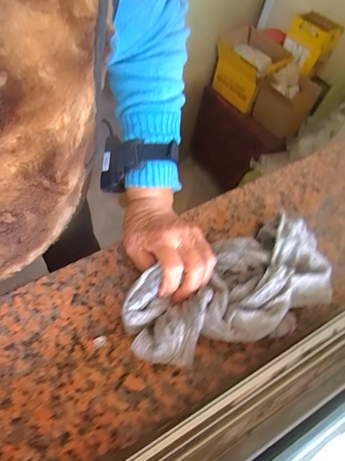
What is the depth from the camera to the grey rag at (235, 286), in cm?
34.2
